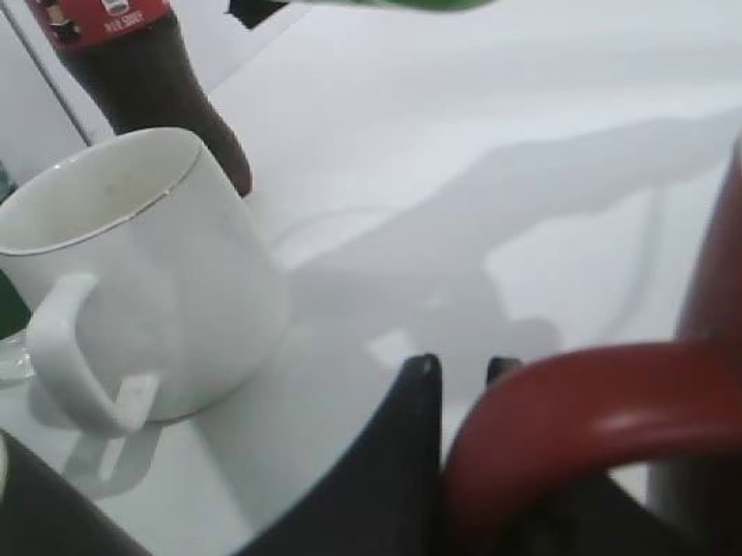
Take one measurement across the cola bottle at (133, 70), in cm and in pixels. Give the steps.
Real size ≈ 5.4 cm
Opposite edges: (90, 97), (183, 40)
Apparent size = √((183 - 90)² + (97 - 40)²) = 109 px
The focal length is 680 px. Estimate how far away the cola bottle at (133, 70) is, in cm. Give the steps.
Depth = focal length · real size / apparent size = 680 · 5.4 / 109 = 33.7 cm
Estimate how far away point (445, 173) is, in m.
0.372
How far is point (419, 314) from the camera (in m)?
0.286
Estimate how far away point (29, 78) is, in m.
0.436
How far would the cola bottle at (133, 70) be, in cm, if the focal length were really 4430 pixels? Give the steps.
Depth = focal length · real size / apparent size = 4430 · 5.4 / 109 = 219.5 cm
